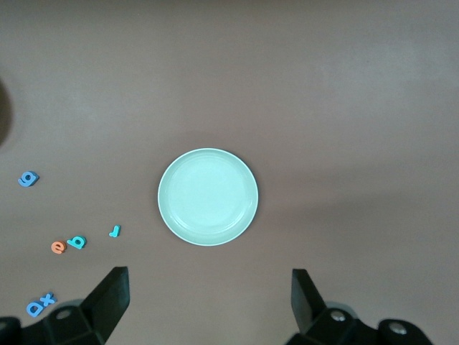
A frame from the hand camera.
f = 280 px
the green plate, width
Use a full sentence. The true width of the green plate is 198 millimeters.
